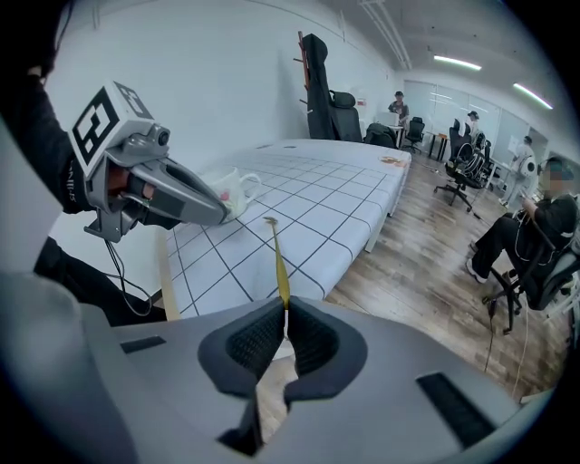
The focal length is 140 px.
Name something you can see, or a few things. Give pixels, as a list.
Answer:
- spoon [280,265]

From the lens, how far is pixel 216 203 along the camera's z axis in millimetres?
144

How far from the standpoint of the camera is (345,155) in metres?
0.496

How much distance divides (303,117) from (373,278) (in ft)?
5.202

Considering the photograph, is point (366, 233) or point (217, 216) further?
point (366, 233)

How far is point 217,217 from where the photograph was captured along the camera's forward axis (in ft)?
0.467

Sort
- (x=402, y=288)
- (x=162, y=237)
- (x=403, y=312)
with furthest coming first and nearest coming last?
(x=402, y=288) > (x=403, y=312) > (x=162, y=237)

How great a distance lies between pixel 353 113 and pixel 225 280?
5.595 feet

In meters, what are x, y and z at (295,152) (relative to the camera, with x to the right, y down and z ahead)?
(0.033, -0.370, 0.609)

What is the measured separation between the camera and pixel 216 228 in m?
0.257

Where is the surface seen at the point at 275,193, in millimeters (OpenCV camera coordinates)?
(-32, -87, 325)

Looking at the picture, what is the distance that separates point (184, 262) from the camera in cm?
20.2

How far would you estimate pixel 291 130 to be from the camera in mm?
1142

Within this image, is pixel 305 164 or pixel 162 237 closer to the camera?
pixel 162 237

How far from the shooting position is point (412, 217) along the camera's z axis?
1.194 meters

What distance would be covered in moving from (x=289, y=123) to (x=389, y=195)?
1261 mm

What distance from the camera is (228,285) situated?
0.163 m

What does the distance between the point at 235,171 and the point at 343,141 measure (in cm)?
77.5
